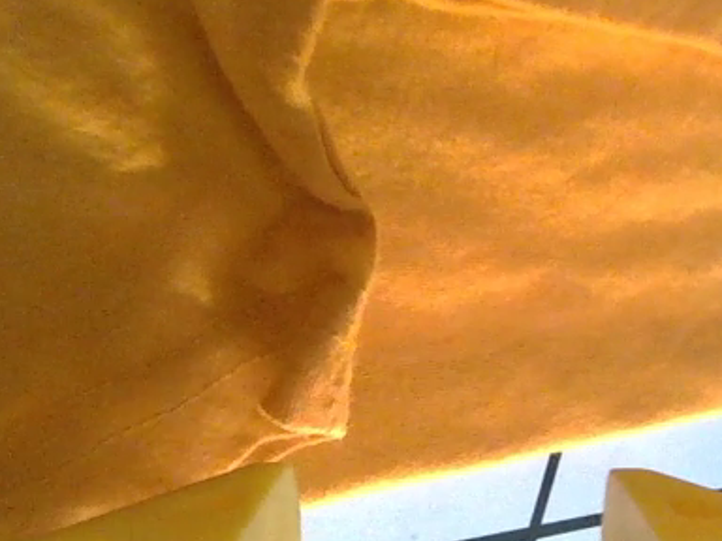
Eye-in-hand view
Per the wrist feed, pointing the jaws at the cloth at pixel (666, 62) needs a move up.
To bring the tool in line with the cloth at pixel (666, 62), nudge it right.
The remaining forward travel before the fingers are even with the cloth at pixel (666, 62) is 83 millimeters.
